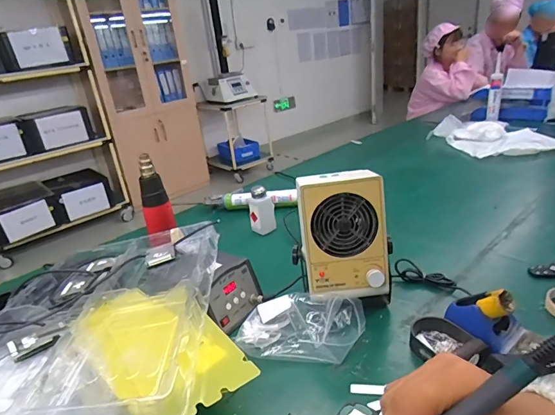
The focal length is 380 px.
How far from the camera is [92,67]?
7.661 ft

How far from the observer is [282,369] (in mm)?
591

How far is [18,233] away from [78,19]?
4.397 feet

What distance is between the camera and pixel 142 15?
2464mm

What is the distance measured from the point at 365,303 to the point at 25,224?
7.726ft

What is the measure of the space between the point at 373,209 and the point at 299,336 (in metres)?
0.242

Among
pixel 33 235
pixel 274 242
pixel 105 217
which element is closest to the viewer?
pixel 274 242

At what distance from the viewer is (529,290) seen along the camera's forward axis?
69.8 centimetres

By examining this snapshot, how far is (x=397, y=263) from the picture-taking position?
77.6 cm

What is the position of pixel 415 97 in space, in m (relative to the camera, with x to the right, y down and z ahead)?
(0.810, -0.647, 2.287)

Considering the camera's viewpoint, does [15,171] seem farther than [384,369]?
Yes

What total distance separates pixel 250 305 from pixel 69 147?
2.197m

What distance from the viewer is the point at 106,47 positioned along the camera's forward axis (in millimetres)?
2492

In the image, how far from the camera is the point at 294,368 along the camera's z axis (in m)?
0.590

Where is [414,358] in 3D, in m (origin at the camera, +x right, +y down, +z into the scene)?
(0.211, 0.233, 0.597)

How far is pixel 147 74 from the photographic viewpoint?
260.8 centimetres

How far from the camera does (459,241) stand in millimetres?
890

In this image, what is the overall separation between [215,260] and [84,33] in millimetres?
2201

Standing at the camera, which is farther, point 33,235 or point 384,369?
point 33,235

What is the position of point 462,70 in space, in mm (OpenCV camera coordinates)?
(1012, -753, 2151)

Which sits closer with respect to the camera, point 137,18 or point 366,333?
point 366,333

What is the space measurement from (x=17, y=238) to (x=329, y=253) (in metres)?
2.368

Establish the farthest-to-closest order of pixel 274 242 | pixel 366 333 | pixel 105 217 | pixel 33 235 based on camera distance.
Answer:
pixel 105 217, pixel 33 235, pixel 274 242, pixel 366 333
